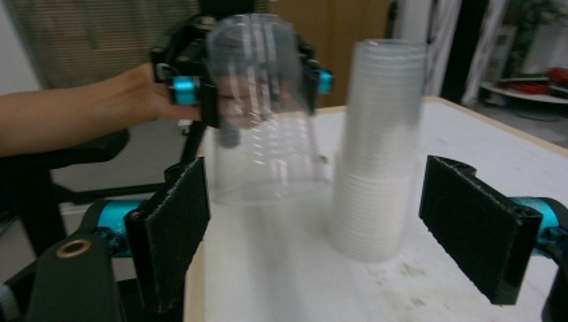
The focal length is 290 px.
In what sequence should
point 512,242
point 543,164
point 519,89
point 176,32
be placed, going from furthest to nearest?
point 519,89, point 543,164, point 176,32, point 512,242

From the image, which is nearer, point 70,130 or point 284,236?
point 284,236

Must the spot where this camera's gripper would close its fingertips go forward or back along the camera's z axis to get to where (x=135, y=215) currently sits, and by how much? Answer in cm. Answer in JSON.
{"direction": "back", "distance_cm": 4.7}

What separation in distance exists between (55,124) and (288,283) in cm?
33.6

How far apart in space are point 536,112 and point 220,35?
2.997 meters

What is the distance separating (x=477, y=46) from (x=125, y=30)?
2.358 metres

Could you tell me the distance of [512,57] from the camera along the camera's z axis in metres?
2.576

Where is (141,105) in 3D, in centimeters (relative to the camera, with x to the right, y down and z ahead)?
(-16.1, -6.3, 32.9)

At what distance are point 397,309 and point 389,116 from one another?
146 millimetres

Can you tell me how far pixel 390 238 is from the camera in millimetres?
250

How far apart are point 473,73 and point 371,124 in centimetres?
155.0

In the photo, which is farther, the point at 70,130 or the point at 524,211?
the point at 70,130

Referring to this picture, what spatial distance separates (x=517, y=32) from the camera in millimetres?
2478

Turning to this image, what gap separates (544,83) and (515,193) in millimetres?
2538

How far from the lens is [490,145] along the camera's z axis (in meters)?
0.447

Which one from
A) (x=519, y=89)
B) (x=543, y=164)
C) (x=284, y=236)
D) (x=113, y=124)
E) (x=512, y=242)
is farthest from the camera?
(x=519, y=89)

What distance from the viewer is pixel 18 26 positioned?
2048mm

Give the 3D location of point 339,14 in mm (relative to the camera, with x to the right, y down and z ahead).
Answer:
(362, -946, 1874)

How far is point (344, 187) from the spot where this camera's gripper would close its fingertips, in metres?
0.136

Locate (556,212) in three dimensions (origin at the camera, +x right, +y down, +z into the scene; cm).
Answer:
(6.8, 1.3, 7.2)

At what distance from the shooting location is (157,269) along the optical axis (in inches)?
2.57

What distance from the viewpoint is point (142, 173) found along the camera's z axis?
5.394 ft

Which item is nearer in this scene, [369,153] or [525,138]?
[369,153]

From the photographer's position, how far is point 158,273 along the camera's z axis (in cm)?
6.6

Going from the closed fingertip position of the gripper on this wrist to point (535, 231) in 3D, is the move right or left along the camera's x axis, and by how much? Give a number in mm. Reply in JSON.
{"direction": "right", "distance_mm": 47}

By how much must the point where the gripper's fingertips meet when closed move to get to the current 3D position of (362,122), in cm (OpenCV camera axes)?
(4.9, -3.4, 10.2)

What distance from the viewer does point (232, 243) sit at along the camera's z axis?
0.289 metres
